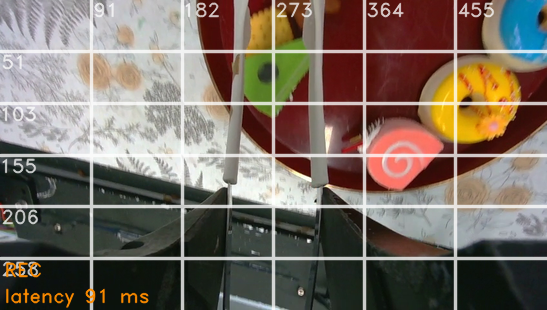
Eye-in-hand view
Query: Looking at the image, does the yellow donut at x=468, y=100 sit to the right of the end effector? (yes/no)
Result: Yes.
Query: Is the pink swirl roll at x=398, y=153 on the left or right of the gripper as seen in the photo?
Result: Right.
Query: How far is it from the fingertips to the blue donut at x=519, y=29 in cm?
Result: 20.4 cm.
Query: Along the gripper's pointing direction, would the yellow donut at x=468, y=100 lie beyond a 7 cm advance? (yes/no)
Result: Yes.
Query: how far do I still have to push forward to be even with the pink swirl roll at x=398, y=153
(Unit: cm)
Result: 7.0 cm.
